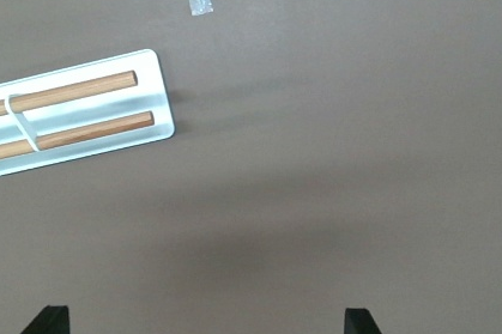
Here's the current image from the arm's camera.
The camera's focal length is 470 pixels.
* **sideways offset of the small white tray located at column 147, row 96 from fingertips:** Left: 9.7 cm
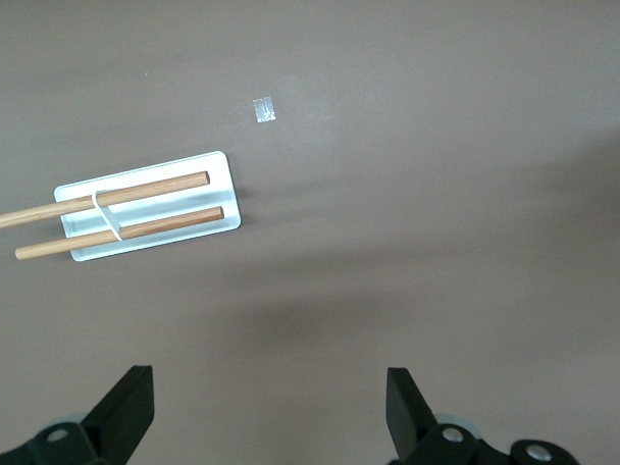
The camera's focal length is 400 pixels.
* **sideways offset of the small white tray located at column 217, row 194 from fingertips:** Left: 9.7 cm
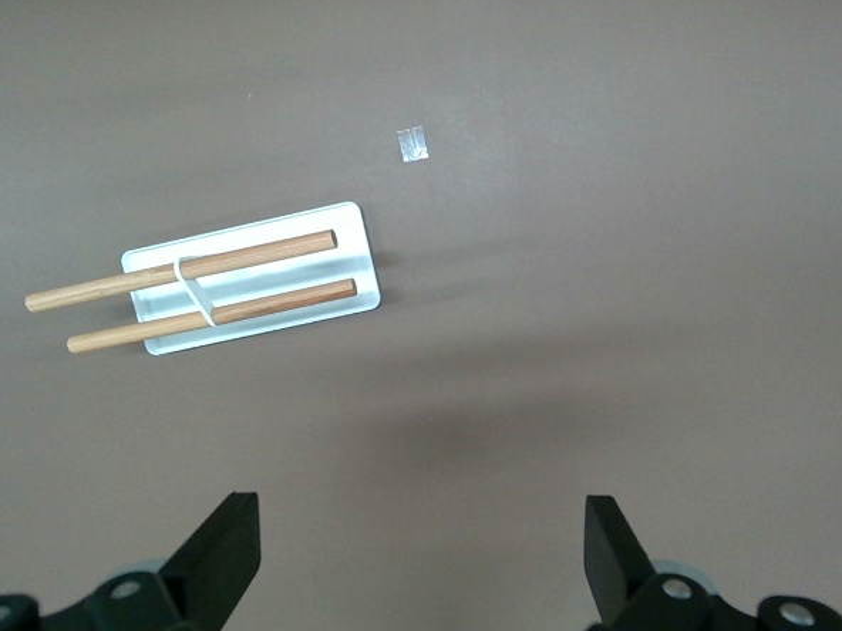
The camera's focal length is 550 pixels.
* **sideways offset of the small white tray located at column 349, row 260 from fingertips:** Left: 9.7 cm
